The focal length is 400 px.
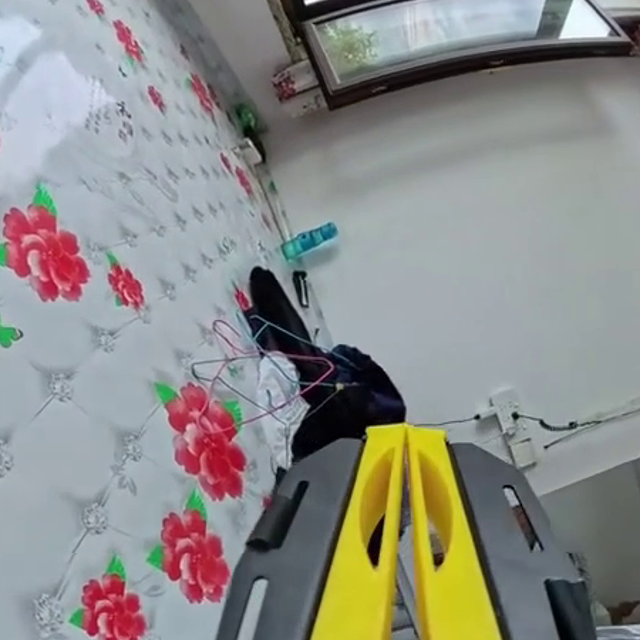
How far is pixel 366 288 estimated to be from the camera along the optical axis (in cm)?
166.4

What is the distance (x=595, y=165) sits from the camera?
1518 mm

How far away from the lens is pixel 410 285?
1.608 m

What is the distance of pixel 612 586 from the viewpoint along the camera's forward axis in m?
1.100

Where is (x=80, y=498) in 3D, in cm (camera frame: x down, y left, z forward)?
(15.0, 24.0, 33.2)

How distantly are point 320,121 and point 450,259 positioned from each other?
101.9 cm

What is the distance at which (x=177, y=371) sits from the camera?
2.011ft

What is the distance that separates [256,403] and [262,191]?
1.223 meters

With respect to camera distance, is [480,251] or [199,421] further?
[480,251]

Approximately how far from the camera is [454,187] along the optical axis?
1.675 m

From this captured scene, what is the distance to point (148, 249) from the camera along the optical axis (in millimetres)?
689

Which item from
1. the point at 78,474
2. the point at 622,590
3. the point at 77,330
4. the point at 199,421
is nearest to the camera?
the point at 78,474

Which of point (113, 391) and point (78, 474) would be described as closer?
point (78, 474)

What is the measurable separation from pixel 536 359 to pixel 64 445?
4.871ft

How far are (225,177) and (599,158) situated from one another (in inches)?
62.18

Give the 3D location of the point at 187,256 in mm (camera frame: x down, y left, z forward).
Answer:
(-136, 273, 828)

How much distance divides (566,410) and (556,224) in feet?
2.589

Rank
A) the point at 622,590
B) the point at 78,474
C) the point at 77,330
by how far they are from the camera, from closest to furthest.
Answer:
the point at 78,474 → the point at 77,330 → the point at 622,590

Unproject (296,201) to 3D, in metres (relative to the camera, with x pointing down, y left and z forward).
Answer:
(-0.555, 0.121, 1.897)

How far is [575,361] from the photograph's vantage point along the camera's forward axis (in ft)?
4.341

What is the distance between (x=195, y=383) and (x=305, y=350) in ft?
1.250

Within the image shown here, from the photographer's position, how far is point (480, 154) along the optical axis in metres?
1.688

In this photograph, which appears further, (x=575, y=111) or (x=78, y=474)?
(x=575, y=111)
